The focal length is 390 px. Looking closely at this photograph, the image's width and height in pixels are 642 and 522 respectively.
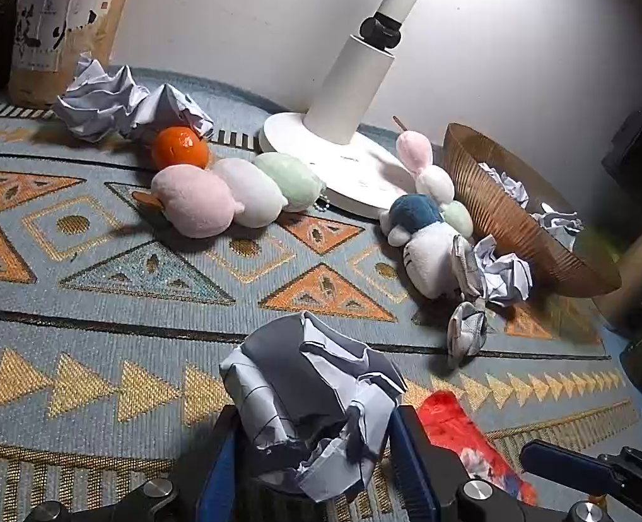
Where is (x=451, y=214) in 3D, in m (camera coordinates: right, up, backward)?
(0.111, 0.042, -0.320)

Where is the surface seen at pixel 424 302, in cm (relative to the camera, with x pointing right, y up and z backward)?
(7.1, -2.7, -25.8)

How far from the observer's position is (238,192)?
0.216 m

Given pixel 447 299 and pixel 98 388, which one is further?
pixel 447 299

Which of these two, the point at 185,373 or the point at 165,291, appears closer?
the point at 185,373

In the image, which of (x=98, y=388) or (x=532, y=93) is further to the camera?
(x=532, y=93)

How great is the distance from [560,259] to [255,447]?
303 mm

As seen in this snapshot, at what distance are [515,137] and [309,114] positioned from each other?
0.317 metres

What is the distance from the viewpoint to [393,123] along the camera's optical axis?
44.4cm

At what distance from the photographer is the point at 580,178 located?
55.4 centimetres

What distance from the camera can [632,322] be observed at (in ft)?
1.549

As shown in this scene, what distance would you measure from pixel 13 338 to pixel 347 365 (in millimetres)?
135

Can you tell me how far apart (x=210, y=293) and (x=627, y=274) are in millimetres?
509

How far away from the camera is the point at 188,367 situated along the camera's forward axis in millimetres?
151

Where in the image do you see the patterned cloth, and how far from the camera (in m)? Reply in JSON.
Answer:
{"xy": [5, 297], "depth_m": 0.131}

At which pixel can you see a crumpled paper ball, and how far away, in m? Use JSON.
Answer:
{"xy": [314, 411], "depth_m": 0.095}

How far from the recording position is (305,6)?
0.328 meters

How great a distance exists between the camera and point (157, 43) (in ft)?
1.045

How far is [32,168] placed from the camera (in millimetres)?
194
